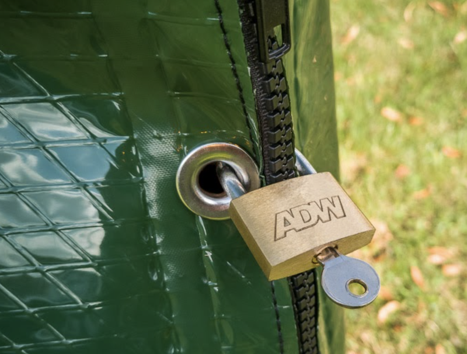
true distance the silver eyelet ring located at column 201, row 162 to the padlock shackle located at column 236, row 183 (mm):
13
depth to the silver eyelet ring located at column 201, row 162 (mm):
269
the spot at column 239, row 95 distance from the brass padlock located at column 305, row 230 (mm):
45
